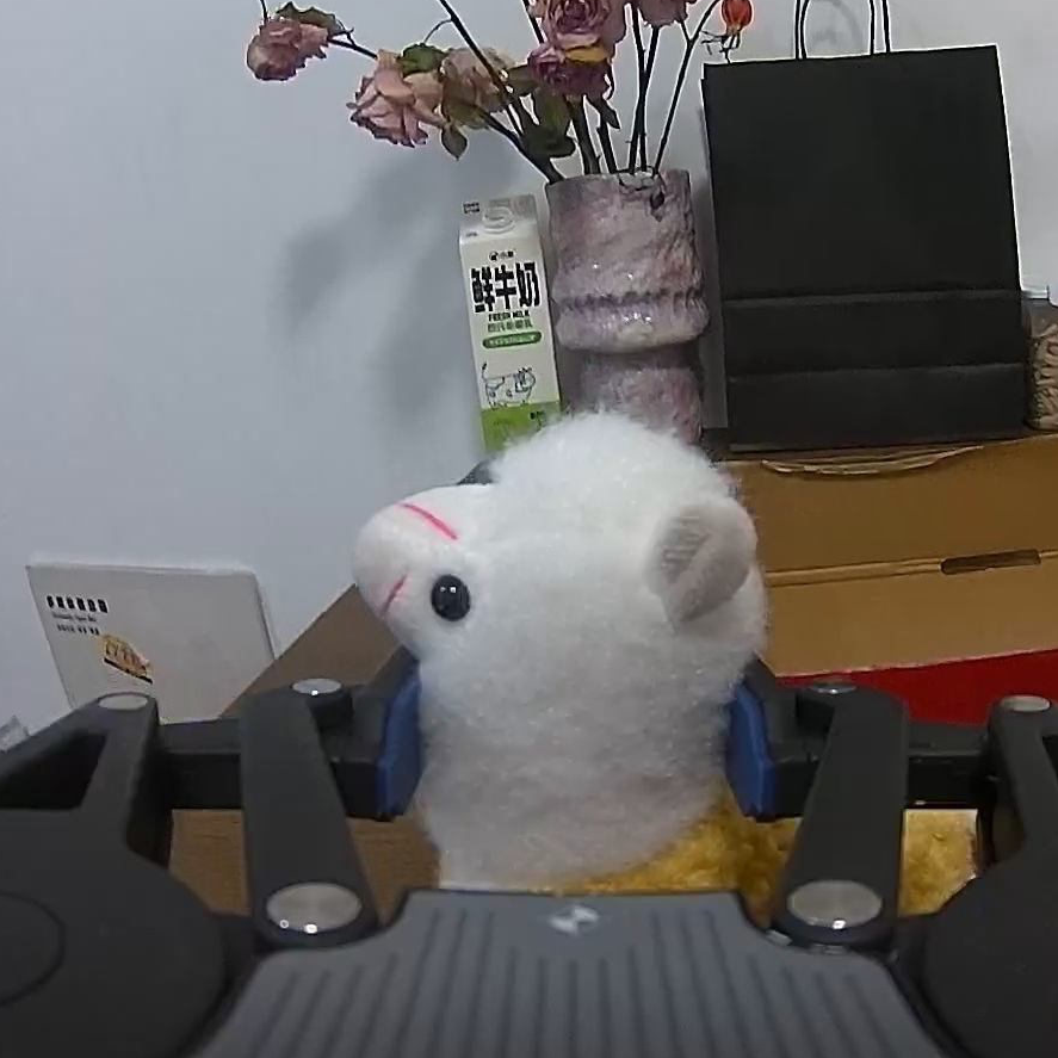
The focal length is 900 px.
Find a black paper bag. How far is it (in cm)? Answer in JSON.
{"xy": [866, 251], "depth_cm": 69.1}
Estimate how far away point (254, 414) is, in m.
0.975
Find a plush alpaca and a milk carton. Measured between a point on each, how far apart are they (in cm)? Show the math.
Plush alpaca: pixel (574, 644), depth ~ 11.4 cm
Milk carton: pixel (508, 334), depth ~ 78.4 cm
Offset in the image plane ~ 12.5 cm
Depth offset = 78.4 - 11.4 = 67.0 cm
Total distance = sqrt(offset in the image plane**2 + depth offset**2) = sqrt(12.5**2 + 67.0**2) = 68.2 cm
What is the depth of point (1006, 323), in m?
0.671
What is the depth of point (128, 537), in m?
1.063
